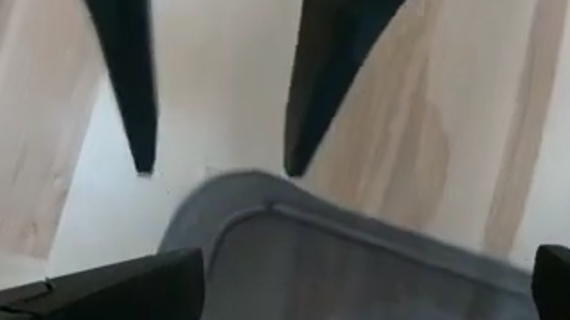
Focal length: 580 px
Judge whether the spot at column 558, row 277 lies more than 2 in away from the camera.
yep
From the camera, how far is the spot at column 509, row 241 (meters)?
0.252 m
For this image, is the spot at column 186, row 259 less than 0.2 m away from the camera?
yep
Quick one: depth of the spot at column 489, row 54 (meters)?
0.260 m
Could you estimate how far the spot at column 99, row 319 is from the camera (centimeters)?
7.4 cm
